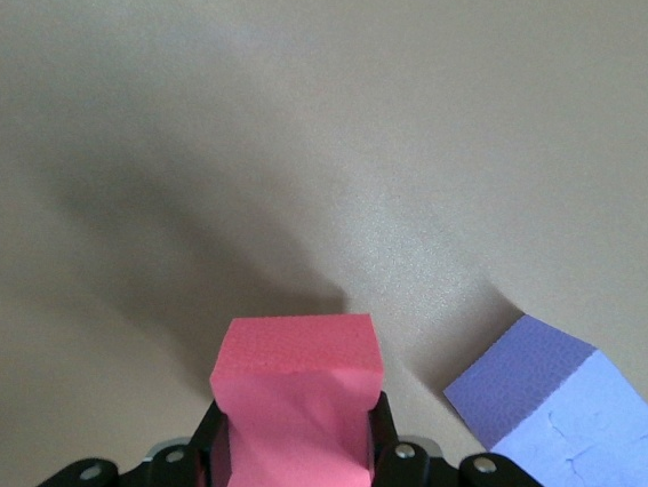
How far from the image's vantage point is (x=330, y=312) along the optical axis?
218 millimetres

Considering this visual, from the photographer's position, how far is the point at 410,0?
206 millimetres

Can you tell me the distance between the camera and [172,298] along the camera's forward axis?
8.39 inches

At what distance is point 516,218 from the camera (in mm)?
219

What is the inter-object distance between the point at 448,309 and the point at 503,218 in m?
0.053

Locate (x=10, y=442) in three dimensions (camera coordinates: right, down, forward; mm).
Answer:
(-154, 98, 215)

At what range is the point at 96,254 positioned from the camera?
20.9 cm

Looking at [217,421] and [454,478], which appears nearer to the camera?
[454,478]

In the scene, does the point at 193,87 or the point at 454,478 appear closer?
the point at 454,478

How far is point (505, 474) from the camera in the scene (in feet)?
0.332

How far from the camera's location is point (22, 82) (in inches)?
7.87

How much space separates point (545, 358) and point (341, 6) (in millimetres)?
181

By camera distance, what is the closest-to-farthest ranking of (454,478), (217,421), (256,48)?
(454,478)
(217,421)
(256,48)

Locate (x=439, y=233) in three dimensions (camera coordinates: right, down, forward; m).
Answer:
(0.057, -0.005, 0.217)

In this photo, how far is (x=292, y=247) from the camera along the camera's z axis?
0.702 feet

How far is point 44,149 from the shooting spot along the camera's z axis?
0.667ft

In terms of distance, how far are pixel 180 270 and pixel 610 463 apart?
0.661 feet

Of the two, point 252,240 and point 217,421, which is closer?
point 217,421

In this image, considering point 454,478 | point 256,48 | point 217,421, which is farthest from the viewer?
point 256,48

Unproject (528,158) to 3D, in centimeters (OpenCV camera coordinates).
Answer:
(10.1, -4.2, 21.6)

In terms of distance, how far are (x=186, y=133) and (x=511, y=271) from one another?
17.2 centimetres

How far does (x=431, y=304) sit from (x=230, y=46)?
0.155m

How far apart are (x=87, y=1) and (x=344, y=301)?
0.179 m
